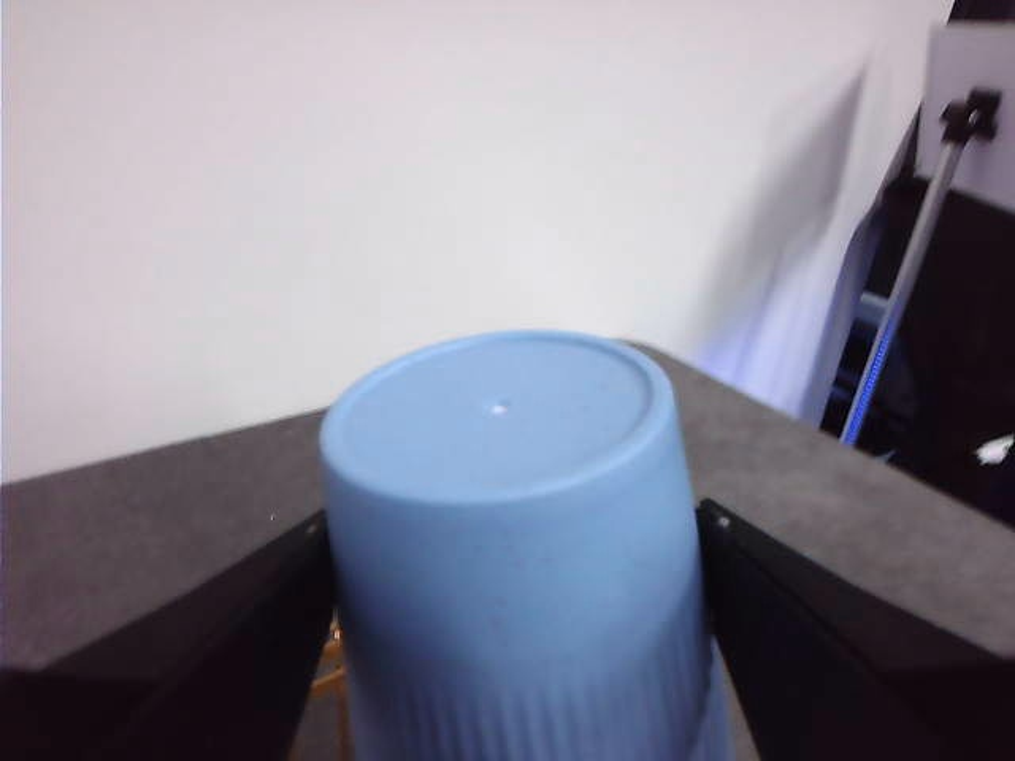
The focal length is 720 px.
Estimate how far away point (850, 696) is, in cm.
8.4
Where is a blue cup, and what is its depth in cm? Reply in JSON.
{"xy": [513, 530], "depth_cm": 9.2}
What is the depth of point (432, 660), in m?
0.10
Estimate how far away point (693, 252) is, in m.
1.01
